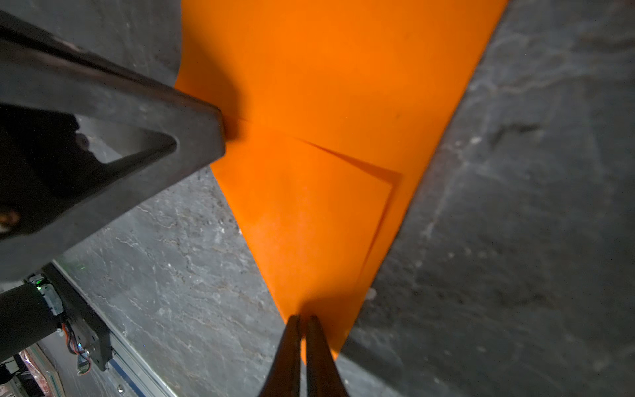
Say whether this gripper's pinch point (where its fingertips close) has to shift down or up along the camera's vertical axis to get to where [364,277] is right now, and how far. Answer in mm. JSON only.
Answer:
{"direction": "up", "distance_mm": 25}

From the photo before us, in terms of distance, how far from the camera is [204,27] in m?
0.08

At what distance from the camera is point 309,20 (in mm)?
62

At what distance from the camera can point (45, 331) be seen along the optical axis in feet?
0.81

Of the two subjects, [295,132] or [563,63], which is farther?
[295,132]

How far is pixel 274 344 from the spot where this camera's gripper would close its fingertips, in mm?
29

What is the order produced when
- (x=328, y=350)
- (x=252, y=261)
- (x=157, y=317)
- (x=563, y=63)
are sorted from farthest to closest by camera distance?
(x=157, y=317), (x=252, y=261), (x=328, y=350), (x=563, y=63)

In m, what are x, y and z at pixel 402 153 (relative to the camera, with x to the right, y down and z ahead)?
(0.027, -0.012, 0.061)

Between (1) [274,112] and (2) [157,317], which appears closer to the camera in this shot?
(1) [274,112]

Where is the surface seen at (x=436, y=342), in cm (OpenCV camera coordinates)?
(4.4, 4.4, 7.3)

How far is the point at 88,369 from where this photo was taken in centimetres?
27.9

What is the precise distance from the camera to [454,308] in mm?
67

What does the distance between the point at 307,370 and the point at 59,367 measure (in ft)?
2.22

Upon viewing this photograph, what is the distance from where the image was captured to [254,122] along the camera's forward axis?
0.08m

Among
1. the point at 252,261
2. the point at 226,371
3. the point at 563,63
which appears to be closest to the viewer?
the point at 563,63

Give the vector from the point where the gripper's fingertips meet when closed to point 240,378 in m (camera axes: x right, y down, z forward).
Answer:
(-0.038, 0.052, 0.042)

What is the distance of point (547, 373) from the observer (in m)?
0.06

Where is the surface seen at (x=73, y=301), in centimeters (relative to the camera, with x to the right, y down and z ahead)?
(-25.1, 10.5, 24.3)

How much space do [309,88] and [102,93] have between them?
2.24 inches

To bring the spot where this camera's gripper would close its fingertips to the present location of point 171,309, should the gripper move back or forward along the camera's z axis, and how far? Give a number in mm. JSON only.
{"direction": "forward", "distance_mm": 61}

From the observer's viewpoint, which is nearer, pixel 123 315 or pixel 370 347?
pixel 370 347

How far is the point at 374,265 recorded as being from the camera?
7.4cm

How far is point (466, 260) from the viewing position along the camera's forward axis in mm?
62

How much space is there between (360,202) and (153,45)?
107 millimetres

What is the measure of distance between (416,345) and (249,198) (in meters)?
0.08

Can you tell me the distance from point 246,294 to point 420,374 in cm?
7.8

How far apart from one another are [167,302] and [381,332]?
0.14 m
